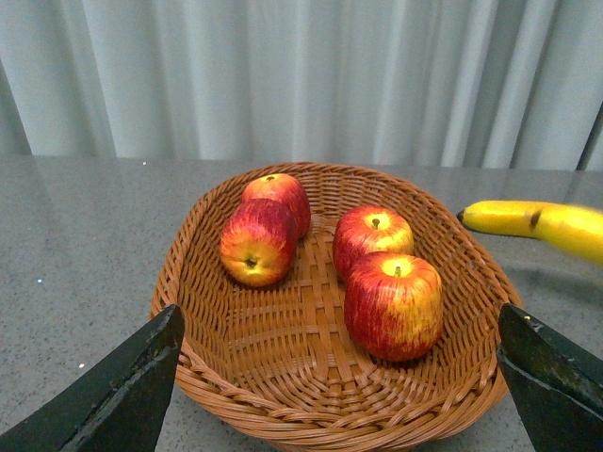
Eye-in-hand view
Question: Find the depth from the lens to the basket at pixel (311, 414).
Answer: The camera sees the basket at pixel (311, 414) at a depth of 16 centimeters.

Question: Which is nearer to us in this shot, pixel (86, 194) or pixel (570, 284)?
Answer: Depth-wise, of pixel (86, 194) and pixel (570, 284), the nearer is pixel (570, 284).

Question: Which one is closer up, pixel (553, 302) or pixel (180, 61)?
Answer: Of pixel (553, 302) and pixel (180, 61), the lower depth value goes to pixel (553, 302).

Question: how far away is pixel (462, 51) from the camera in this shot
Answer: Along the camera's viewing axis, pixel (462, 51) is 58 centimeters out.

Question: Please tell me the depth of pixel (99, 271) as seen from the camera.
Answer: Pixel (99, 271) is at a depth of 37 centimeters.

